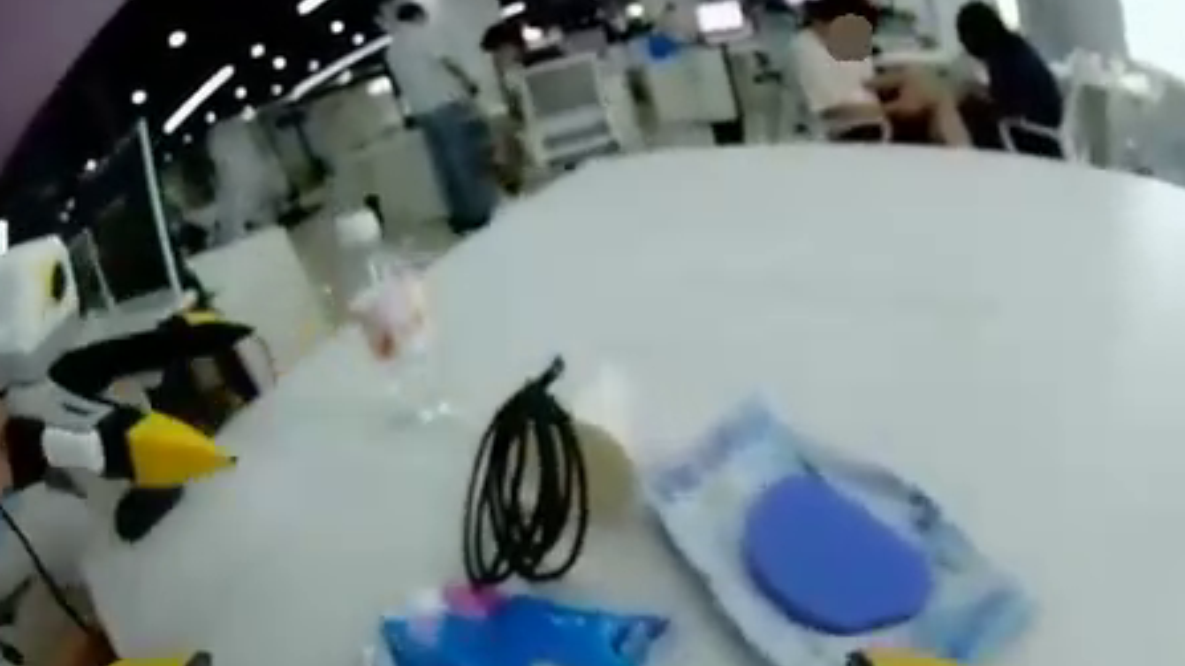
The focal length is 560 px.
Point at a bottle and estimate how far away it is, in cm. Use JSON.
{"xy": [380, 285], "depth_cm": 40.7}
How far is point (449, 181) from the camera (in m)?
3.435
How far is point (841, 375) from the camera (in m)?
0.351
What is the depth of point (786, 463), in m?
0.294
